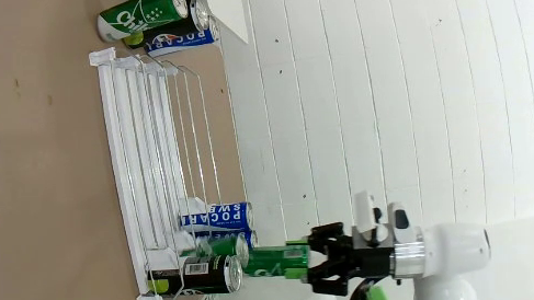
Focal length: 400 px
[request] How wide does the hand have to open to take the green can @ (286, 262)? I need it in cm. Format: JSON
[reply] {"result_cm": 4.7}
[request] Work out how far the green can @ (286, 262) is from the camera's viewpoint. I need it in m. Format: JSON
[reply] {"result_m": 0.632}
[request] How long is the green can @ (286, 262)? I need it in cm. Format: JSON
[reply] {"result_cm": 9.7}
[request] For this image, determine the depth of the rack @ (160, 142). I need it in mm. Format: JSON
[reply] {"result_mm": 690}
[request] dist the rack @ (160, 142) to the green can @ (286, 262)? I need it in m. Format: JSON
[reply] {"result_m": 0.302}
